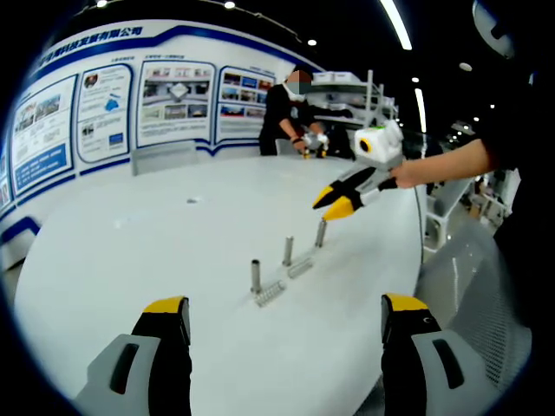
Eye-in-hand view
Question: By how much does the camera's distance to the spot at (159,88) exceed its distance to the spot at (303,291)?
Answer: 106.6 cm

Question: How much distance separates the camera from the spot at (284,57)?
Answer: 219.9 cm

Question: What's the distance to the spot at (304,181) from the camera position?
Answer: 82.3 cm

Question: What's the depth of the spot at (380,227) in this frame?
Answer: 47.2 cm

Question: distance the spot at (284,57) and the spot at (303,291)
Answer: 326.9 cm

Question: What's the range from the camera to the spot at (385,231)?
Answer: 45.3 cm

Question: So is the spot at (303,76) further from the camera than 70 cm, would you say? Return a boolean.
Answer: true

